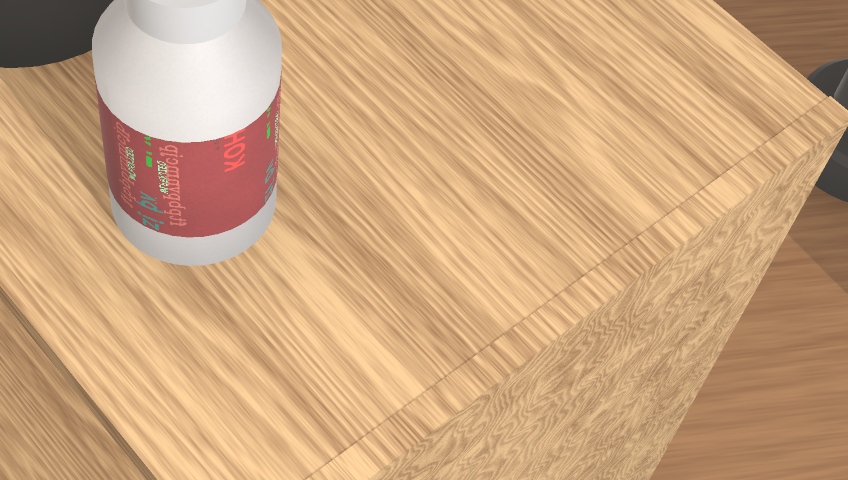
### Tell me the distance from the viewpoint to pixel [7, 409]. Roughly is fine.
72 cm

### depth of pixel [624, 187]
Roughly is fine.
46 cm

### What distance is there between pixel [488, 390] and pixel [346, 431]? Roughly is fine.
4 cm

### how far pixel [624, 187] from pixel [7, 409]
Roughly is fine.
39 cm

### Give the depth of pixel [488, 390] relative to the camera. Roughly is fine.
41 cm

### i need the depth for pixel [589, 184]
Roughly is fine.
46 cm

### Does pixel [346, 431] lie beyond 30 cm of the camera?
yes

### Camera distance of pixel [293, 170]? Roughly is fine.
45 cm

